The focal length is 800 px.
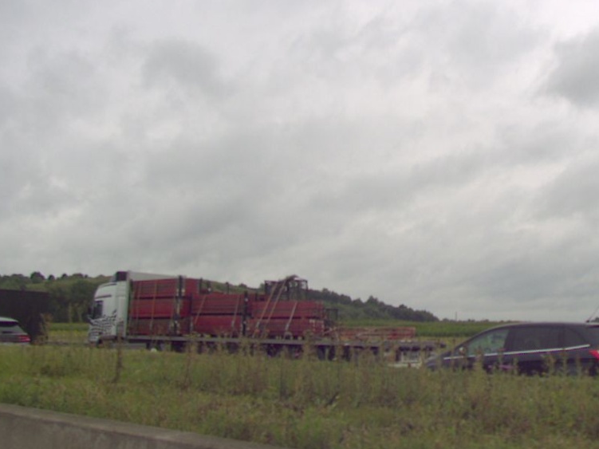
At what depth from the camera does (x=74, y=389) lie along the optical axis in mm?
7047

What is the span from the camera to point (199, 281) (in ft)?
94.1

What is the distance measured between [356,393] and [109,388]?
2172 millimetres

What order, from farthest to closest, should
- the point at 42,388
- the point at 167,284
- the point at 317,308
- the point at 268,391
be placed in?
the point at 167,284
the point at 317,308
the point at 42,388
the point at 268,391

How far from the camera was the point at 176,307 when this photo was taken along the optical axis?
28.8 m

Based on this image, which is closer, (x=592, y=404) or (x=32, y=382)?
(x=592, y=404)

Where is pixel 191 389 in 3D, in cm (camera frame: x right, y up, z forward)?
(-87, -132, 658)

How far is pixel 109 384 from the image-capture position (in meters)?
7.35

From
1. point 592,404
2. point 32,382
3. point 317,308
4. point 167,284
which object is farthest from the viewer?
point 167,284

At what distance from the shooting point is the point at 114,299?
32.1m

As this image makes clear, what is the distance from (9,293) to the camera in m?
29.2

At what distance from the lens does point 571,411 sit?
4.65m

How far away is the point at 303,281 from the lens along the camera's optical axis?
83.2 feet

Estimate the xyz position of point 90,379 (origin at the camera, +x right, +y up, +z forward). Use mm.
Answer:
(-1953, -1437, 7723)

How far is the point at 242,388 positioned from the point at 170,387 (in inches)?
25.4

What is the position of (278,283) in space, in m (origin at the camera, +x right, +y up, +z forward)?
(-0.63, -1.90, 26.40)

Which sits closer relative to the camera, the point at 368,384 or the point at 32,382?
the point at 368,384

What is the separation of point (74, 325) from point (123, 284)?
23.8 metres

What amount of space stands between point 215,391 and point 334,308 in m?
16.9

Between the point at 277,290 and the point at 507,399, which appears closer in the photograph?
the point at 507,399

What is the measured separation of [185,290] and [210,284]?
94cm

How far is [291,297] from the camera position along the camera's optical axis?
84.3 ft

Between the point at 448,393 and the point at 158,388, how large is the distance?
258 cm
